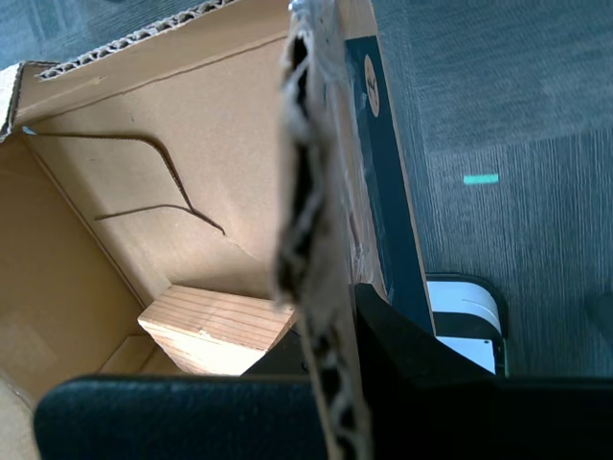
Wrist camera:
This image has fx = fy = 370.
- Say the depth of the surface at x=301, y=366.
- I'd say 6 centimetres.
